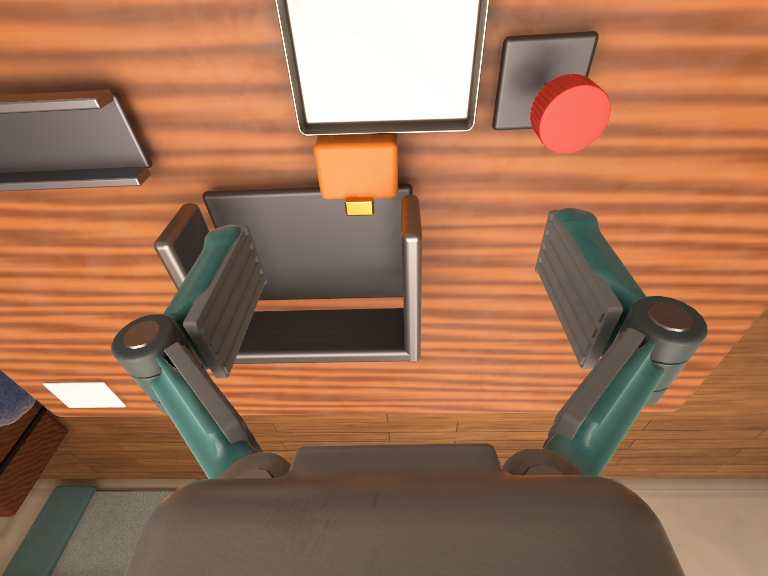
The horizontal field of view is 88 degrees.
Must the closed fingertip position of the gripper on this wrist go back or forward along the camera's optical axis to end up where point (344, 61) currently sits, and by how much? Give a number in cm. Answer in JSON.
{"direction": "forward", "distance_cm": 29.0}

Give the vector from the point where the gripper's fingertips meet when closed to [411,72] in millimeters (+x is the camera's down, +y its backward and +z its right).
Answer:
(-221, -296, 26)

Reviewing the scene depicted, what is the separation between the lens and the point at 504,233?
576 millimetres

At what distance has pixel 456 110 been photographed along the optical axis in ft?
1.501

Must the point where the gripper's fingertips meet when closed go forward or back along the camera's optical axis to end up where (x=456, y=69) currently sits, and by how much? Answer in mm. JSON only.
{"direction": "forward", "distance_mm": 293}

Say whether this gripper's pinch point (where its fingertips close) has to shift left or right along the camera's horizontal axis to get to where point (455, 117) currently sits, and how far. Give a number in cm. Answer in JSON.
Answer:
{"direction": "right", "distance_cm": 7.9}

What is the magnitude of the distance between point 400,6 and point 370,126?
119mm

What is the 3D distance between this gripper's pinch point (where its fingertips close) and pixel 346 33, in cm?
37.1

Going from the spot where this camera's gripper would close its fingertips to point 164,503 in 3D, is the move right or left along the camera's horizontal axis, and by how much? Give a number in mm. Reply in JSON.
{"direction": "left", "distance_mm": 35}

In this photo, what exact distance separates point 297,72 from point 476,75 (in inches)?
7.61

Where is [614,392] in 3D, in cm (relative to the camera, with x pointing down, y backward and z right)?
(2.0, -7.6, 4.5)

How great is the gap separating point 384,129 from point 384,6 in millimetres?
115

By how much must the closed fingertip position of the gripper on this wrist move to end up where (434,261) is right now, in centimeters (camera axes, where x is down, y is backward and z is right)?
(-2.7, -47.9, 7.4)

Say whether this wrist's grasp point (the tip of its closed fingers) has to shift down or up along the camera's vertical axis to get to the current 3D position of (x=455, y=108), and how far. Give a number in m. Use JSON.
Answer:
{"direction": "up", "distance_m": 0.193}

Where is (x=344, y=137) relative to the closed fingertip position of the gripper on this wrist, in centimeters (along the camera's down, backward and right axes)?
(-15.7, -31.5, -4.9)

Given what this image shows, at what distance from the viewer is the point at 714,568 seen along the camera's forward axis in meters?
2.645

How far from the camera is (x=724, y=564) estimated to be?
2.658 metres

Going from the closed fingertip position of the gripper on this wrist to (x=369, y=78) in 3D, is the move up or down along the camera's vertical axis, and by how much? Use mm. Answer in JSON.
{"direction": "up", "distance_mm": 217}

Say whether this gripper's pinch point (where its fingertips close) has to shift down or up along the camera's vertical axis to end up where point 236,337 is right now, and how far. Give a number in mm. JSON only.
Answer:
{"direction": "down", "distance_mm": 29}

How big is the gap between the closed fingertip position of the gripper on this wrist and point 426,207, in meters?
0.428
